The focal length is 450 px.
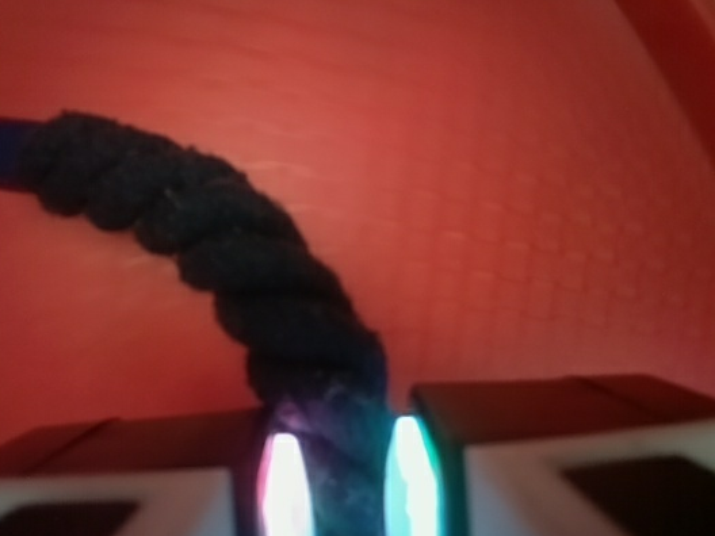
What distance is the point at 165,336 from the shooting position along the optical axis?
0.087m

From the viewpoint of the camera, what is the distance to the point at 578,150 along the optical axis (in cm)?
10.5

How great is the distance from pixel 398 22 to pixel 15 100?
0.259ft

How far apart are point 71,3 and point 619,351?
14.4 centimetres

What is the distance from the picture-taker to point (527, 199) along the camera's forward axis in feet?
0.337

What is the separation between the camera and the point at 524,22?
0.101 meters

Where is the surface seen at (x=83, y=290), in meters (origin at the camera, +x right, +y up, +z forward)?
(-0.054, -0.004, 0.084)

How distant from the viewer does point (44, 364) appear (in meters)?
0.083

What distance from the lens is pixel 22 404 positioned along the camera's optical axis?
8.2 centimetres

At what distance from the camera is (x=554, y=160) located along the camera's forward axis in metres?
0.104

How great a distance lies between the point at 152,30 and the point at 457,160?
2.67 inches

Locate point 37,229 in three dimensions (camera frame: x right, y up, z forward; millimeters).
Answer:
(-62, 8, 83)

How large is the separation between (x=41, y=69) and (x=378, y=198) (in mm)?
71

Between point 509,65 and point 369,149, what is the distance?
38 millimetres

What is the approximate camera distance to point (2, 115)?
8.1 cm

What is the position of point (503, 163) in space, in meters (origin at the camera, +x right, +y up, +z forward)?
(0.033, 0.024, 0.101)

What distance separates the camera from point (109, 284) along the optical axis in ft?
0.280
